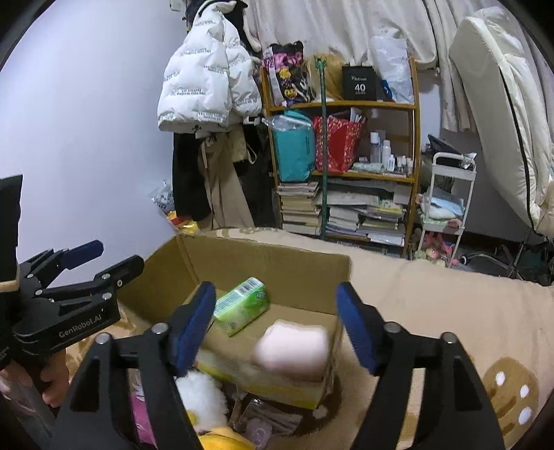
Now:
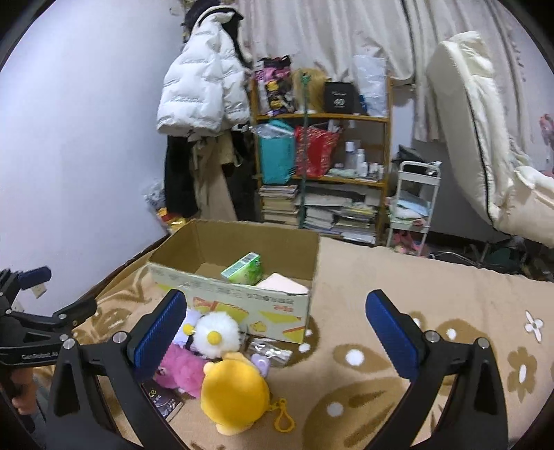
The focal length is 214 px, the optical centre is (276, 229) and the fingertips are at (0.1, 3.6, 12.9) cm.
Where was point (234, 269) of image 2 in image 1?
[226, 304]
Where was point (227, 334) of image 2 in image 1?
[206, 410]
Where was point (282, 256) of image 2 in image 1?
[293, 283]
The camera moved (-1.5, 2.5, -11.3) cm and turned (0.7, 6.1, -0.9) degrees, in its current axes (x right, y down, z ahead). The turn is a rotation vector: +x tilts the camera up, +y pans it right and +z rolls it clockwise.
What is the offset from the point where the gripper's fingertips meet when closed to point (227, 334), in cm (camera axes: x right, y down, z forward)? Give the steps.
Match in image 1: (206, 410)
Lens distortion: too large to triangulate
Depth ~ 22.2 cm
Right of the camera ~ -5.6 cm
Down from the camera ~ 12.1 cm
Offset = (right, down, depth) - fingertips = (-5.6, 12.1, 22.2) - (0.1, 3.6, 12.9) = (-5.7, 8.5, 9.3) cm
Would closing now pinch that exact spot? no
